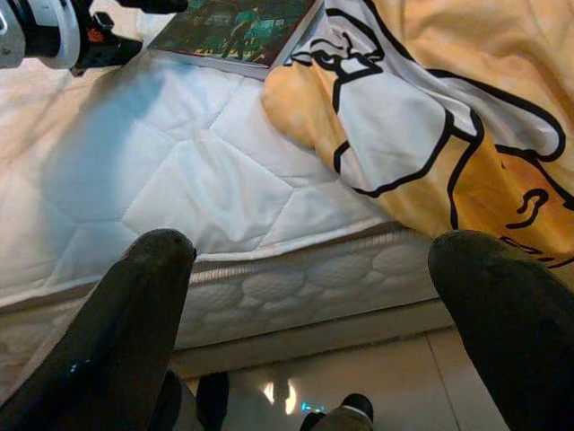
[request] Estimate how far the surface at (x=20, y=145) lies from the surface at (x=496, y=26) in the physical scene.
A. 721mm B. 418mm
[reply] B.
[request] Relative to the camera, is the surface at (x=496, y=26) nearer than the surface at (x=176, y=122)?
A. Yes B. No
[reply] A.
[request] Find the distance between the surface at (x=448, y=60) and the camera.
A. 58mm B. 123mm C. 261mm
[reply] C.
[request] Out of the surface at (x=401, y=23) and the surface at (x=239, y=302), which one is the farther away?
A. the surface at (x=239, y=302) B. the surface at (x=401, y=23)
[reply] A.
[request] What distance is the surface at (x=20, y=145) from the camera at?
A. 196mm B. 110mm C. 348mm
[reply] C.
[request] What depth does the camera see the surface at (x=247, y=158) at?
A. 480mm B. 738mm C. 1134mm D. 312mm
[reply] D.
